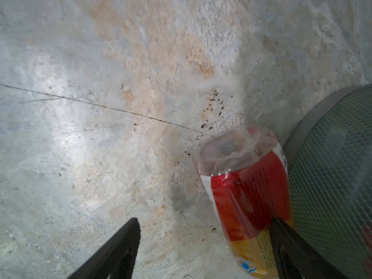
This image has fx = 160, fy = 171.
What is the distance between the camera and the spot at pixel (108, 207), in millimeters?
135 mm
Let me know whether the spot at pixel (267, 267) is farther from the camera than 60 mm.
yes
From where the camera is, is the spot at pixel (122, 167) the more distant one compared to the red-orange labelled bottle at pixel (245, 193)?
yes
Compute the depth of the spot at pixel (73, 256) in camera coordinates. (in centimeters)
13.9 cm
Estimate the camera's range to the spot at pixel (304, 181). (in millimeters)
121 mm
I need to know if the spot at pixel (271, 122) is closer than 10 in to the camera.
yes
